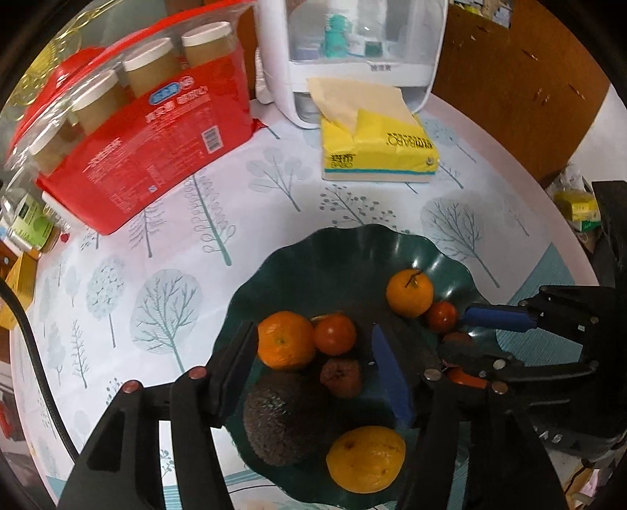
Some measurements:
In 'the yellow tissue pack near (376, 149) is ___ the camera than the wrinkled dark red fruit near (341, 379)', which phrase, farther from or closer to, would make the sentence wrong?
Closer to.
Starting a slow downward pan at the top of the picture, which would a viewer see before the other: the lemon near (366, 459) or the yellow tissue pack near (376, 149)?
The yellow tissue pack.
